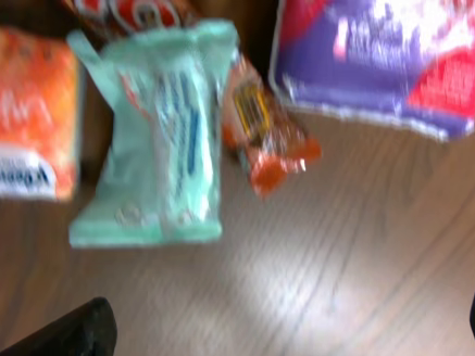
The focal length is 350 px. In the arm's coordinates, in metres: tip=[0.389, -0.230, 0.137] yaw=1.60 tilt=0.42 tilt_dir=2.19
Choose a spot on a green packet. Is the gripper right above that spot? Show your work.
Green packet: pixel (160, 71)
Where the gripper would land: (218, 225)
Gap right in the image ≈ -0.024 m
Gap up in the image ≈ 0.077 m
Image right, in the arm's axes = (cos(yaw), sin(yaw)) = (cos(1.60), sin(1.60)) = (-0.029, 1.000)
Image up, in the arm's axes = (-sin(yaw), cos(yaw)) = (-1.000, -0.029)
Move = gap right × image right + gap up × image up = -0.024 × (-0.029, 1.000) + 0.077 × (-1.000, -0.029) = (-0.076, -0.026) m
New position = tip + move = (0.389, -0.230) + (-0.076, -0.026) = (0.313, -0.256) m
Length of the move = √((-0.076)² + (-0.026)²) = 0.080 m
Lined up (within 0.02 m)? 0.080 ≥ 0.02, so no
